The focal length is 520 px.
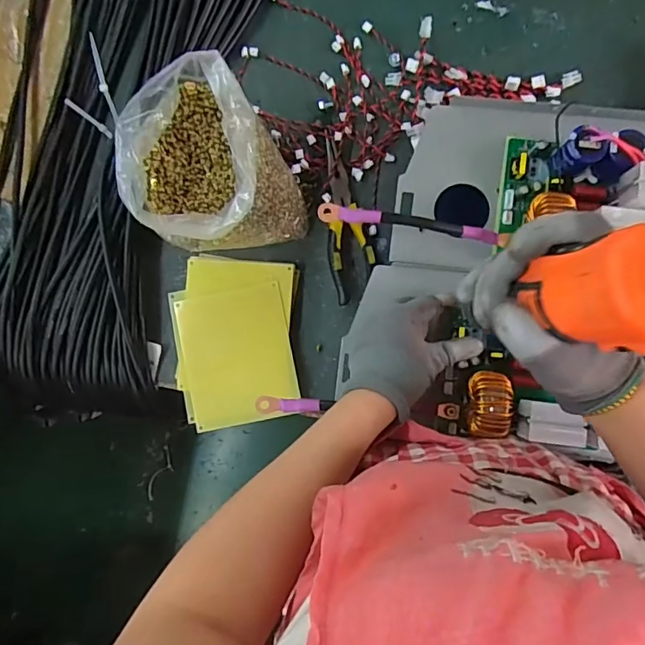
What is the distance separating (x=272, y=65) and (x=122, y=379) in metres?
0.418

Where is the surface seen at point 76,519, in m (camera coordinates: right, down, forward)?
(-0.671, 0.538, 1.407)

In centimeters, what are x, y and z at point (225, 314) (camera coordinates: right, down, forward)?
(-11.8, -1.0, 62.9)

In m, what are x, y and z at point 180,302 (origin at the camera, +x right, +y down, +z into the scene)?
(-0.166, -0.023, 0.603)

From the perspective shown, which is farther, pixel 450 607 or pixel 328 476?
pixel 328 476

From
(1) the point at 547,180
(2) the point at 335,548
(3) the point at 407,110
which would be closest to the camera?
(2) the point at 335,548

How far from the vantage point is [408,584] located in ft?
0.652

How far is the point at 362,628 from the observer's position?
181mm

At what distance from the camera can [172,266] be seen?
0.626m

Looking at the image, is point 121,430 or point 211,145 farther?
point 121,430

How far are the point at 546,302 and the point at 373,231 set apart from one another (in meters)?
0.359

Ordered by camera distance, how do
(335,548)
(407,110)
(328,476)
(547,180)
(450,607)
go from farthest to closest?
(407,110) > (547,180) > (328,476) > (335,548) > (450,607)

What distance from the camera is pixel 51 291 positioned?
2.009ft

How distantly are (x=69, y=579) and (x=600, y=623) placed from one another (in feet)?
5.032

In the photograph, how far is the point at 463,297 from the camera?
1.090ft

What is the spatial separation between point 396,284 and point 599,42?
1.268ft

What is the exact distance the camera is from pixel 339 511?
239 millimetres

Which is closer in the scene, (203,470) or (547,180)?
(547,180)

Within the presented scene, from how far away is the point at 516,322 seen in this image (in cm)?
26.5

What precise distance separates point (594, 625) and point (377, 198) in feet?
1.643

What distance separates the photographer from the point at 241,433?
4.439 feet

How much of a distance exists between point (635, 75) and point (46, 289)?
2.378ft

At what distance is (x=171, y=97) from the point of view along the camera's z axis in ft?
1.686
